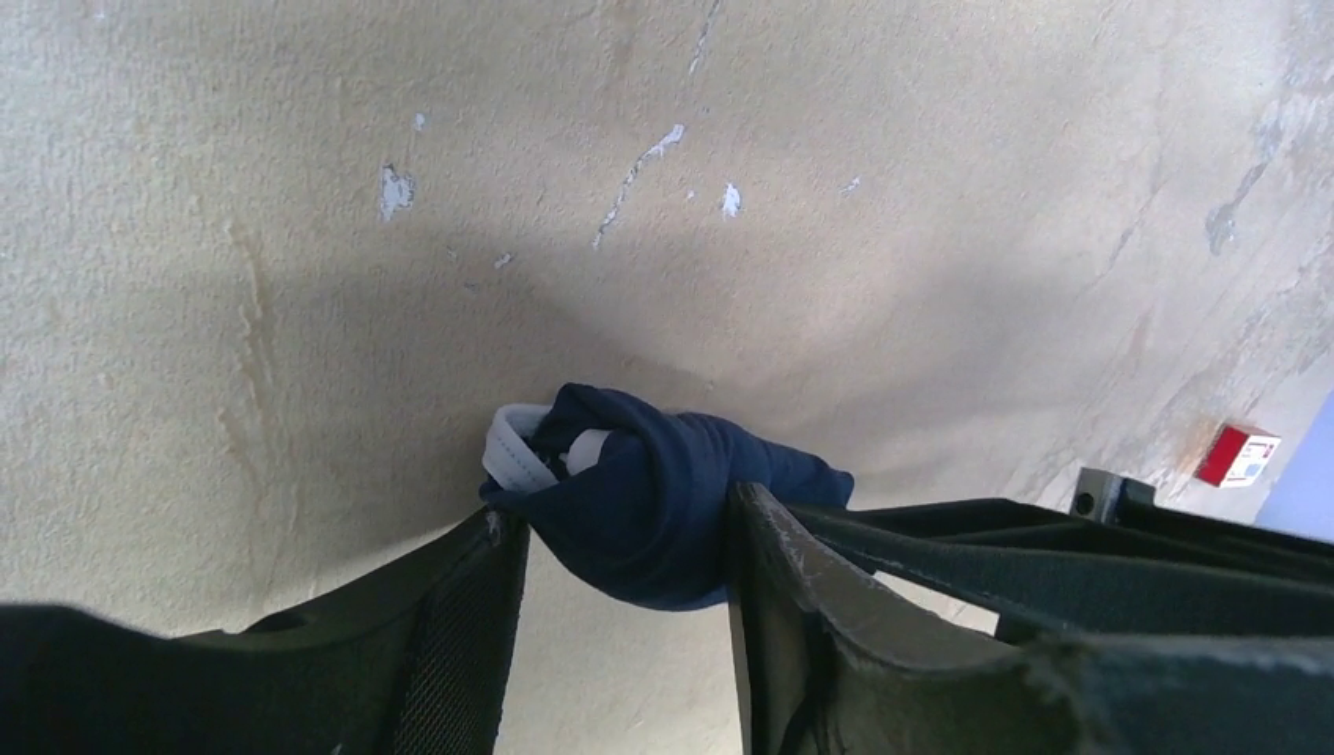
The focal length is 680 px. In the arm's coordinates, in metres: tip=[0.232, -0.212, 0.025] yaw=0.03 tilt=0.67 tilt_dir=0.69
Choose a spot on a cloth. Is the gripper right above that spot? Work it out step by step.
Cloth: pixel (623, 518)
Where the gripper would land: (641, 498)
Error right in the image ≈ -0.011 m
Error up in the image ≈ 0.006 m (as if seen from straight overhead; perspective puts the point's pixel below the landing spot)
Image right, in the arm's axes = (cos(yaw), sin(yaw)) = (cos(0.03), sin(0.03)) = (1.000, 0.030)
Image up, in the arm's axes = (-sin(yaw), cos(yaw)) = (-0.030, 1.000)
Move = error right × image right + error up × image up = -0.011 × (1.000, 0.030) + 0.006 × (-0.030, 1.000) = (-0.011, 0.006) m
New position = tip + move = (0.232, -0.212) + (-0.011, 0.006) = (0.221, -0.206) m
Length of the move = √((-0.011)² + 0.006²) = 0.013 m
Lined up (within 0.02 m)? 0.013 < 0.02, so yes
